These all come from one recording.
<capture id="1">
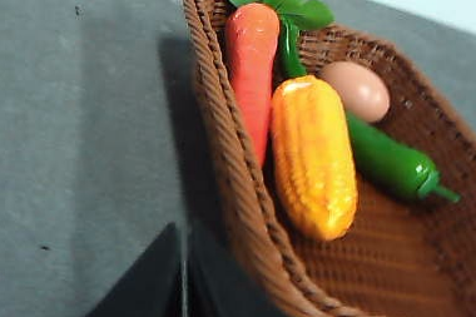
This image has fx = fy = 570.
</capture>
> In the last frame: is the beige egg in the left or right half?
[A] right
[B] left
A
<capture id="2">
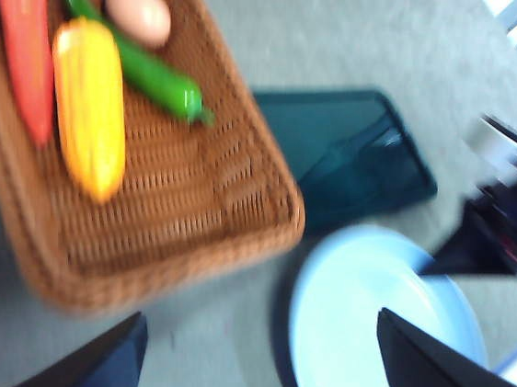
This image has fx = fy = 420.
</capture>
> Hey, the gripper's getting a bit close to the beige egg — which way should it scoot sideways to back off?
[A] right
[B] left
A
